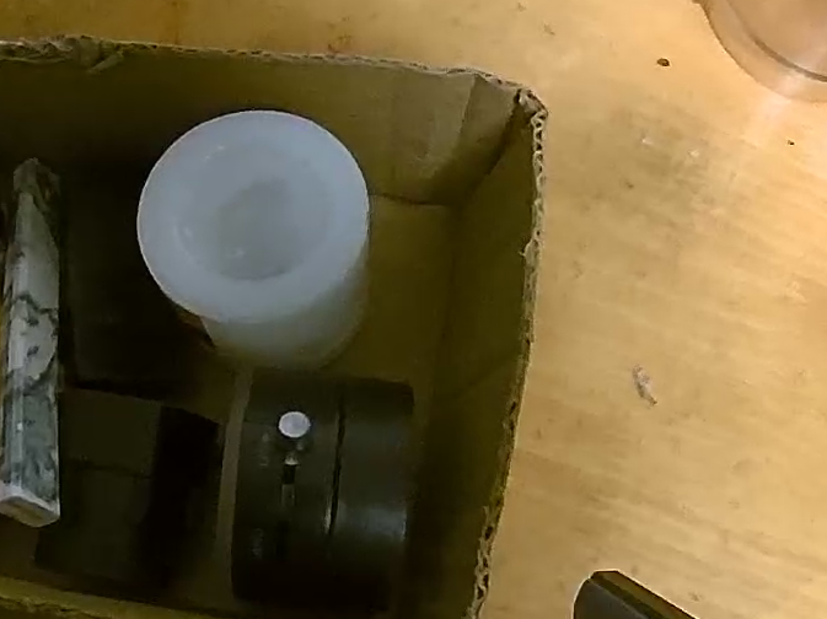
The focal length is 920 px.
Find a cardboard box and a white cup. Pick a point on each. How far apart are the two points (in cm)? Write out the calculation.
Cardboard box: pixel (517, 289), depth ≈ 19.4 cm
White cup: pixel (254, 236), depth ≈ 21.1 cm
Offset in the image plane ≈ 5.8 cm
Depth offset = 21.1 - 19.4 = 1.7 cm
Total distance = √(offset in the image plane² + depth offset²) = √(5.8² + 1.7²) = 6.0 cm
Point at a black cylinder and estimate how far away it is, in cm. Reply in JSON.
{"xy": [322, 485], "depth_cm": 19.5}
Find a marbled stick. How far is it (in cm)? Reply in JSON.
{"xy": [32, 349], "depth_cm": 23.2}
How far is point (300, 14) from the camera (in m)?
0.30
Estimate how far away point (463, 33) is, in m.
0.29
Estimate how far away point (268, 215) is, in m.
0.21
